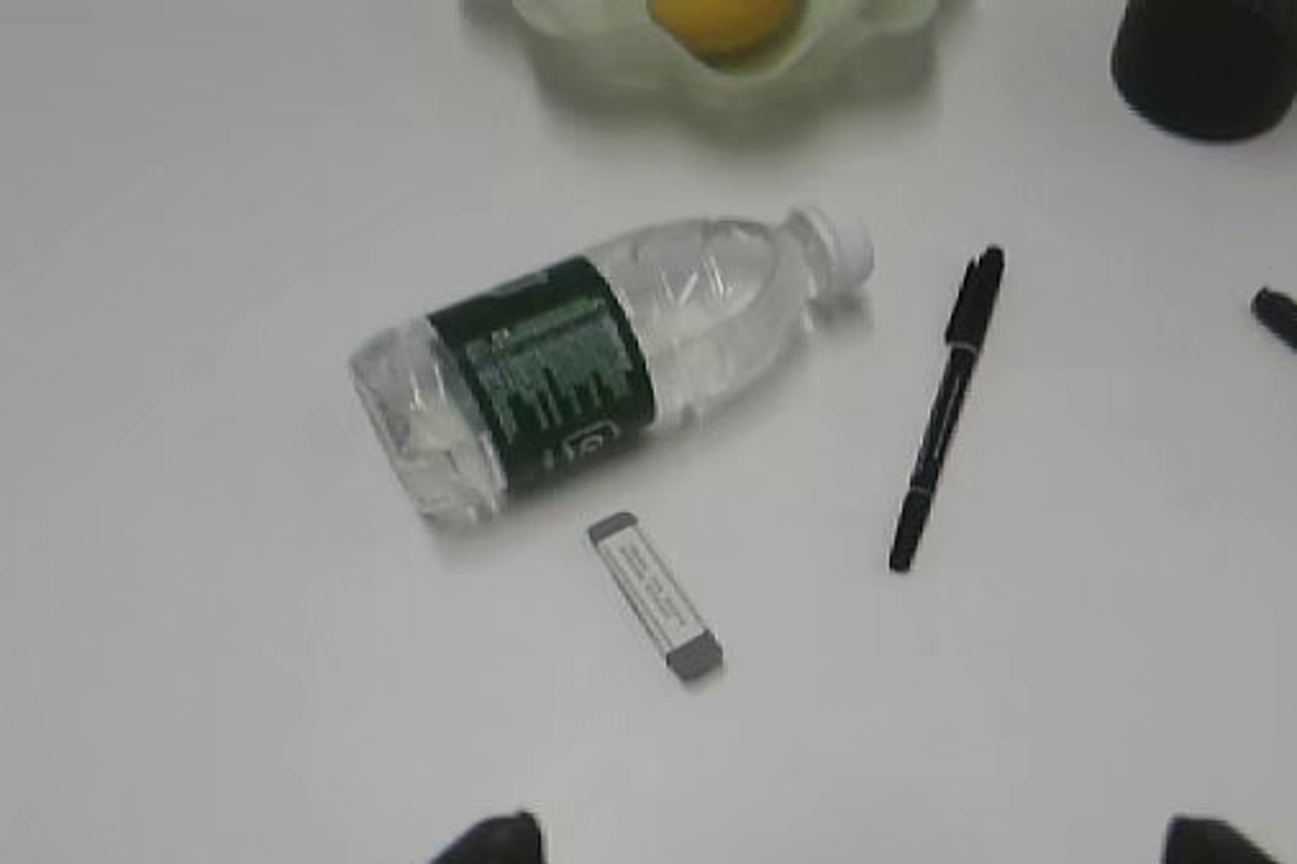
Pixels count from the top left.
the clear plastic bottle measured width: 59 millimetres
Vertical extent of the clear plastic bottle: 61 millimetres
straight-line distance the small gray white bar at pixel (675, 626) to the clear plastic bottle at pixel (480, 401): 88 millimetres
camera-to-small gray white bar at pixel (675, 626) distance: 387 millimetres
